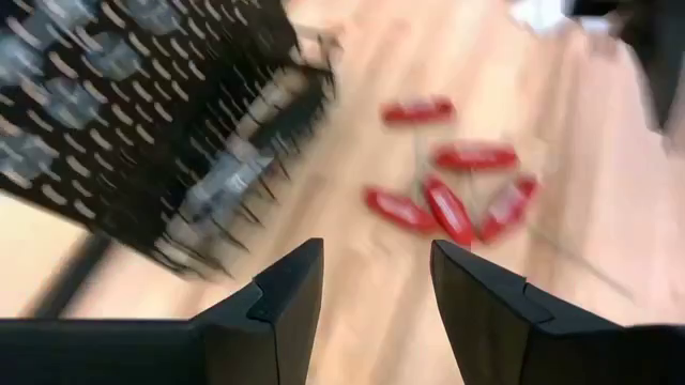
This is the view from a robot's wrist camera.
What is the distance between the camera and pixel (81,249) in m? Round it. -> 0.39m
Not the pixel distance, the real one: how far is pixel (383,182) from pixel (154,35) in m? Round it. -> 0.24m
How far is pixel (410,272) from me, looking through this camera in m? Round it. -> 0.31m
